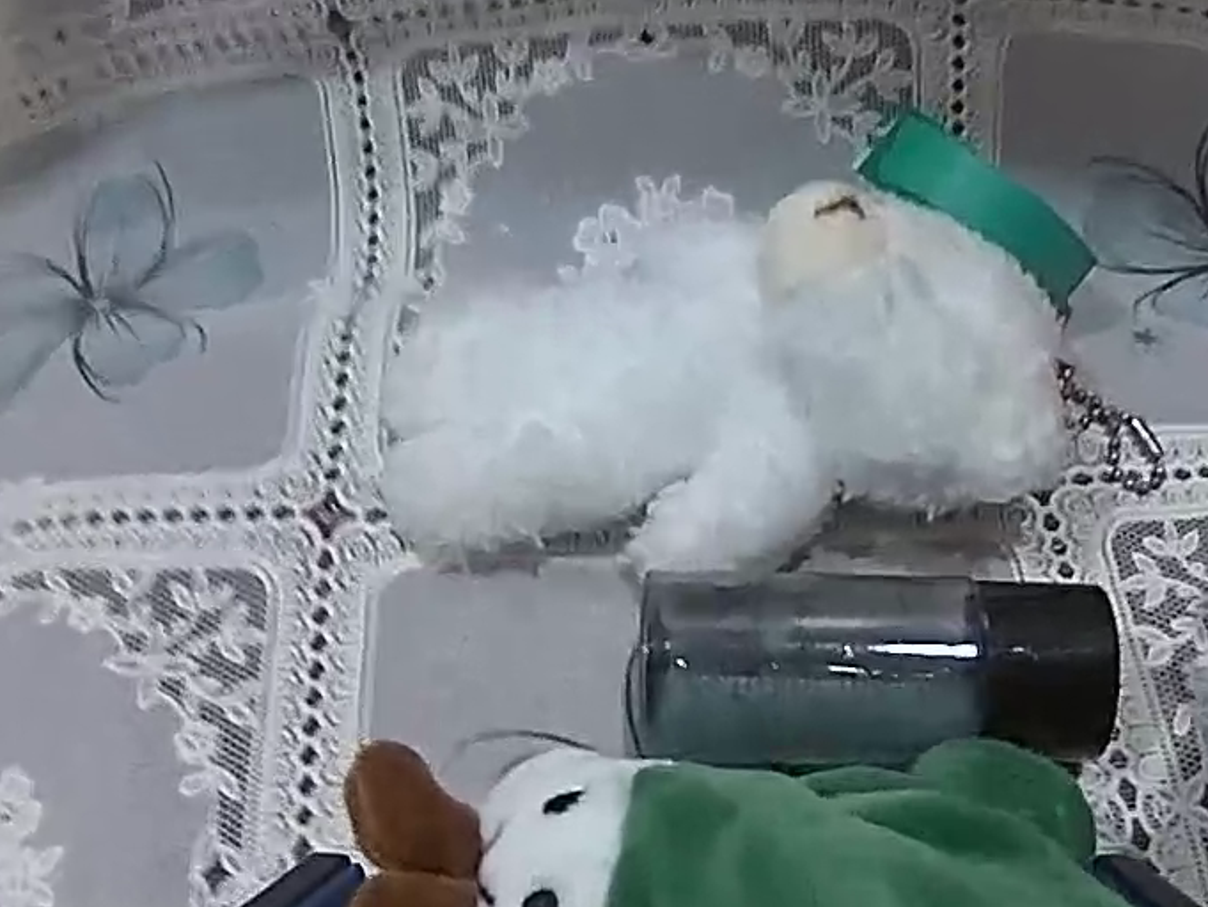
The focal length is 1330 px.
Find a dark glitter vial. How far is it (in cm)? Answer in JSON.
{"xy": [873, 662], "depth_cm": 18.6}
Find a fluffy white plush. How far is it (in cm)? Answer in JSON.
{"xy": [731, 387], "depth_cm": 20.8}
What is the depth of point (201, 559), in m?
0.215
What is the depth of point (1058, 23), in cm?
23.4
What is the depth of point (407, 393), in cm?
22.1
